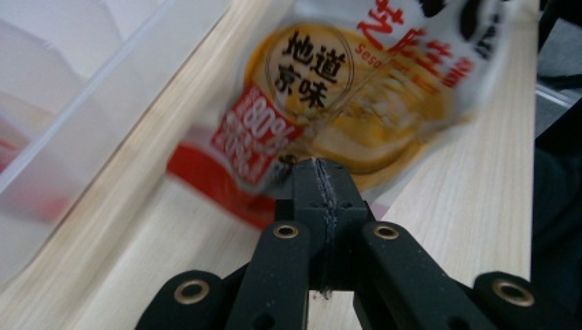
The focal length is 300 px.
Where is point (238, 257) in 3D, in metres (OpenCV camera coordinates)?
(-0.024, 0.043, 0.137)

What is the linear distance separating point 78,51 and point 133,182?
3.75 inches

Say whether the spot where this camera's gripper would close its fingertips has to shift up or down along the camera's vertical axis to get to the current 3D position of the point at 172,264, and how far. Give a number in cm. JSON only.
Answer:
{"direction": "down", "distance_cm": 3.8}

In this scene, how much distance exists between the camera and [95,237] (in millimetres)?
133

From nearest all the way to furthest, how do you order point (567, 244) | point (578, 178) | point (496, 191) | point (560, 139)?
point (496, 191) → point (567, 244) → point (578, 178) → point (560, 139)

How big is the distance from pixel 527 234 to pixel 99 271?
8.50 inches

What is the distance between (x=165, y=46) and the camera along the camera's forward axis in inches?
5.72

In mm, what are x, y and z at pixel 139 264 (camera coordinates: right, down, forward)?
(-66, 44, 131)

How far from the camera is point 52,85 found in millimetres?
163

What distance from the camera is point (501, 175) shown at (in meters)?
0.177

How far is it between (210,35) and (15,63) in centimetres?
11.0

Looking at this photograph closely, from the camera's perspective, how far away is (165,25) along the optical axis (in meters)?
0.137

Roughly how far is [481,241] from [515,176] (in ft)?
0.172

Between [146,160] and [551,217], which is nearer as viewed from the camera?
[146,160]

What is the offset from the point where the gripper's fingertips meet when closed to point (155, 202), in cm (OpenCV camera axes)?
(-7.6, 1.2, 3.1)

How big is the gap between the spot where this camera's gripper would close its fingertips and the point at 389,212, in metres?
0.064

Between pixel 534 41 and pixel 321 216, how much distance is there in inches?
10.87

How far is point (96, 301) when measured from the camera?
4.83 inches

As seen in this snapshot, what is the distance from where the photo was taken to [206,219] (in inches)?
5.64

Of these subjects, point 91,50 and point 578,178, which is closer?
point 91,50

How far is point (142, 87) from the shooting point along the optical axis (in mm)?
143

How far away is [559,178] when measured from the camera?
256mm

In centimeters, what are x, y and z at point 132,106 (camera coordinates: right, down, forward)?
(-7.6, -2.8, 14.3)

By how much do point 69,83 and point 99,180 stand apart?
0.211ft

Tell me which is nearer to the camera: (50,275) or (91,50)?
(50,275)

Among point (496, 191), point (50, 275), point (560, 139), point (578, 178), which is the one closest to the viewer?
point (50, 275)

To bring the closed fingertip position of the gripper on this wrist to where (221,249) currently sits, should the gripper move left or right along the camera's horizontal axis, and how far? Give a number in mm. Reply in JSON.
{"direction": "left", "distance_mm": 42}
